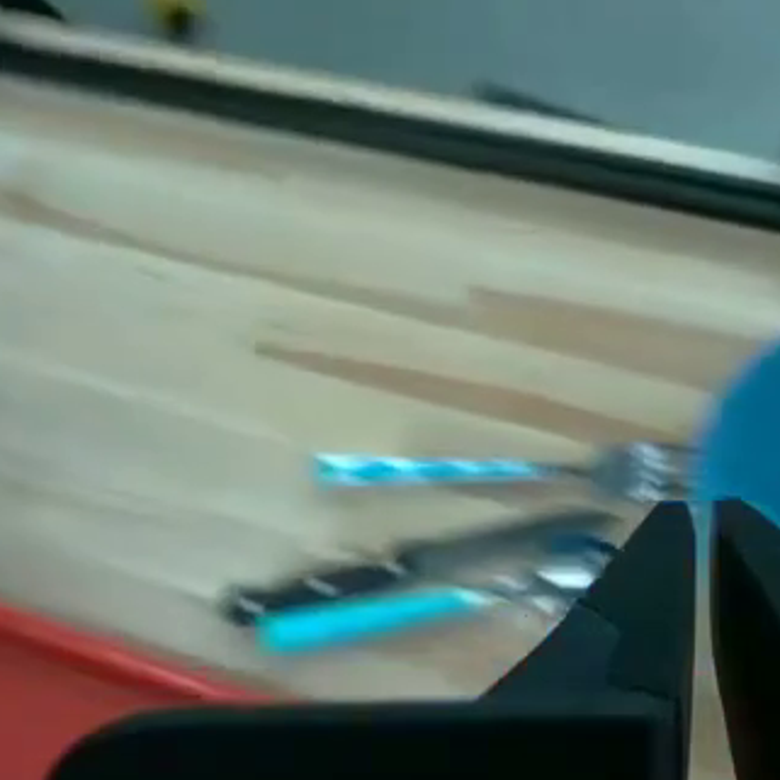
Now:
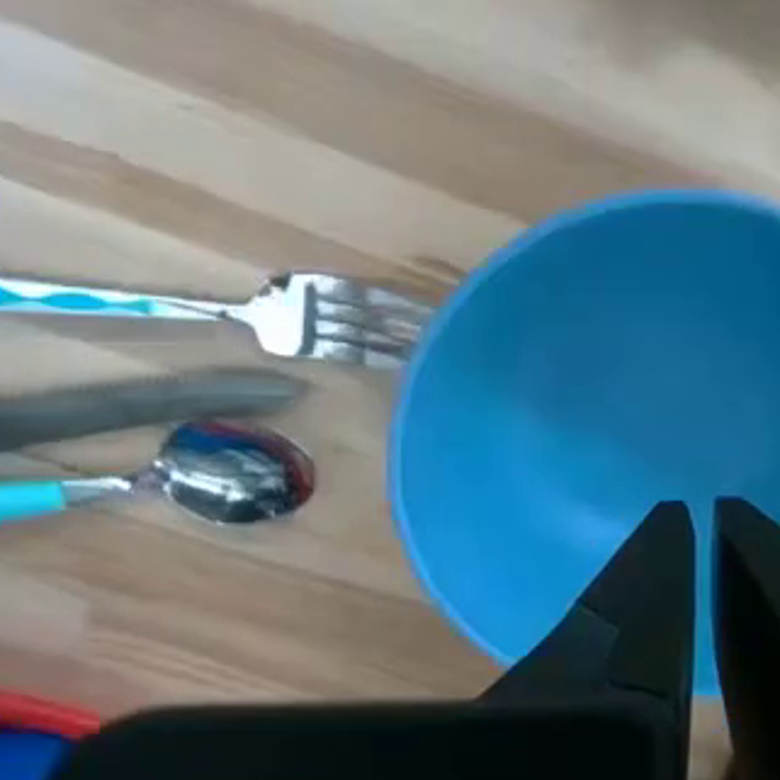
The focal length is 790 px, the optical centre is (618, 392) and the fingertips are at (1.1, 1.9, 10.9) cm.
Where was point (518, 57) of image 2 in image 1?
[731, 310]
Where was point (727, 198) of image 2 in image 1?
out of view
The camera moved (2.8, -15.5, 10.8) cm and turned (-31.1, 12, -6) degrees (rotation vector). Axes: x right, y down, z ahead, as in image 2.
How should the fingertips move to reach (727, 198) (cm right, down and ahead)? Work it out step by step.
Same point in image 1: out of view, so can't triangulate
Depth ≈ 19.5 cm
Right of the camera = (x - centre x) · depth / focal length = (727 - 618) · 19.5 / 790 = 2.7 cm
Down from the camera = (y - centre y) · depth / focal length = (198 - 392) · 19.5 / 790 = -4.8 cm
Offset = (right, down, depth) - fingertips = (2.7, -4.8, 19.5) - (1.1, 1.9, 10.9) = (1.6, -6.7, 8.6) cm
Between the fingers? no
